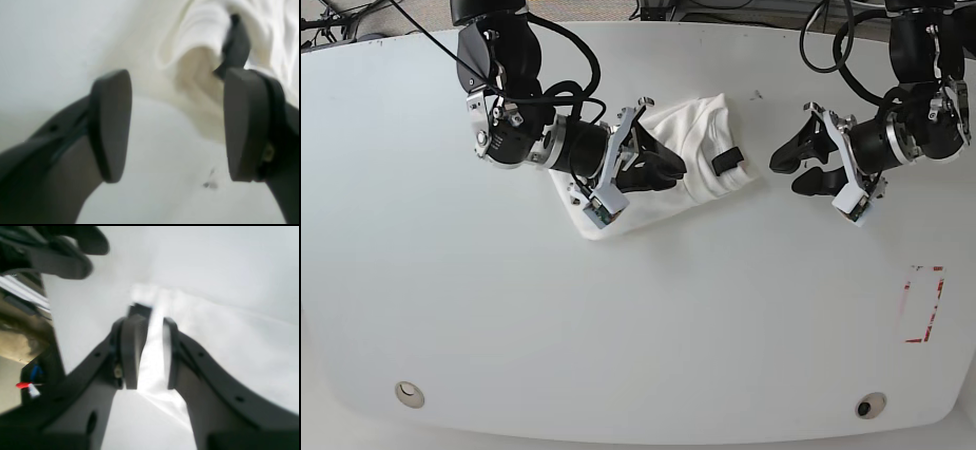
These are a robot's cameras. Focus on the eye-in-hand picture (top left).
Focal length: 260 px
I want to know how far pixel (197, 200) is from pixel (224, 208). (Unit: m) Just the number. 0.027
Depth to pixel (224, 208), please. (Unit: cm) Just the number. 23.6
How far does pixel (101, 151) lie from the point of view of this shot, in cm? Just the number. 9.3
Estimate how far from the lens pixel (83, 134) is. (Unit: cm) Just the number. 8.6
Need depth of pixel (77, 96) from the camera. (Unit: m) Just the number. 0.227
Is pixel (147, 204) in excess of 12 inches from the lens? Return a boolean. False
